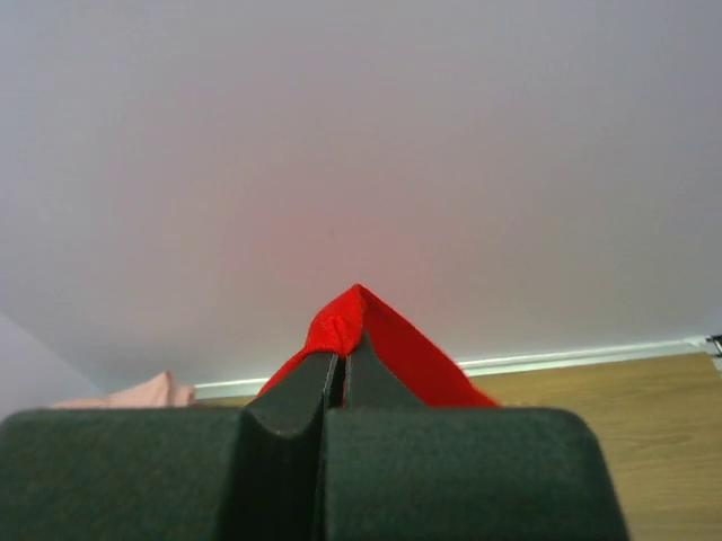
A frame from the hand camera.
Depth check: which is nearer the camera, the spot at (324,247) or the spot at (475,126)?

Looks like the spot at (475,126).

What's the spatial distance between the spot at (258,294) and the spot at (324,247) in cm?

Around 15.7 centimetres.

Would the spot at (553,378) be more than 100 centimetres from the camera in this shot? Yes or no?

No

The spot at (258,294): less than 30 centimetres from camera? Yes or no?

No

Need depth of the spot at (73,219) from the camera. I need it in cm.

Somewhere near 63.5 centimetres.

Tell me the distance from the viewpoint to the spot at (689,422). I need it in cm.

60.3 centimetres.

